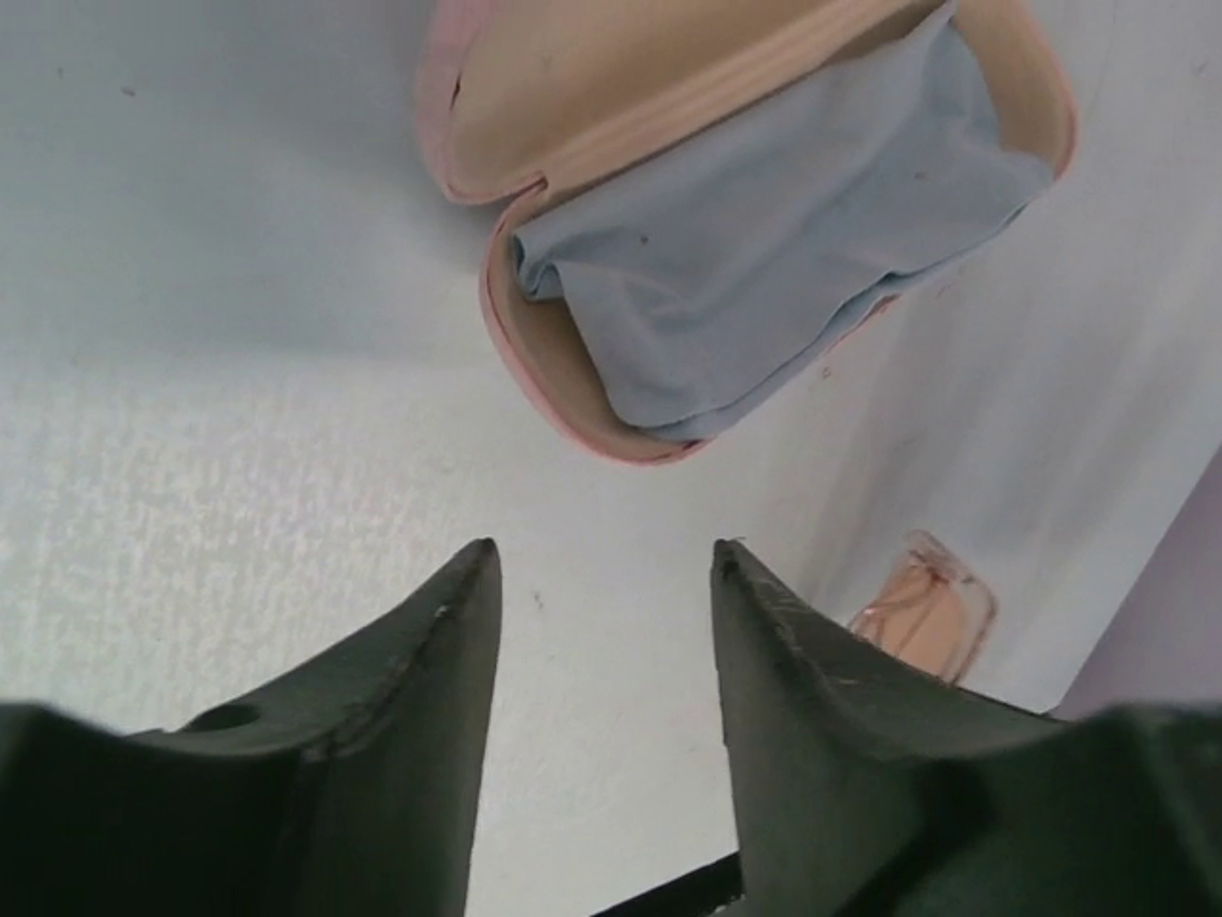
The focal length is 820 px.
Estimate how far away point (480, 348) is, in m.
0.181
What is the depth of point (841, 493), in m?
0.304
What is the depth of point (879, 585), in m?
0.363
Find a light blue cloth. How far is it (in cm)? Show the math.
Location: (736, 249)
Endpoints: (723, 123), (844, 331)
Size in the image = √((844 − 723)² + (331 − 123)²) = 241 px
Physical size ≈ 5.4 cm
Distance from the camera = focal length × physical size ÷ size in the image = 820 × 5.4 ÷ 241 = 18.4 cm
